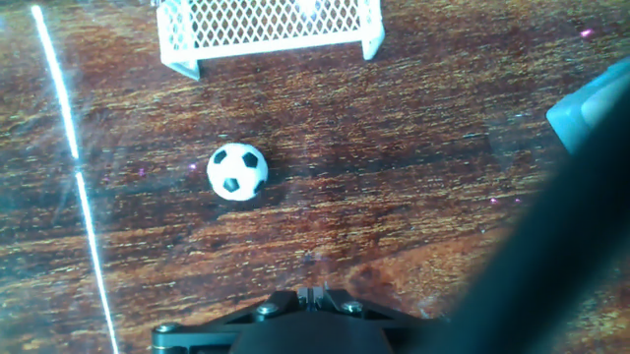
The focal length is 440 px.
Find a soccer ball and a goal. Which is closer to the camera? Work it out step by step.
Soccer ball: at (237, 163), depth: about 25.4 cm
Goal: at (209, 29), depth: about 28.1 cm
Comparison: 25.4 < 28.1
Answer: soccer ball
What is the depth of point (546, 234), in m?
0.288
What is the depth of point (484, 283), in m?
0.290
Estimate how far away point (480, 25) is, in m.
0.285
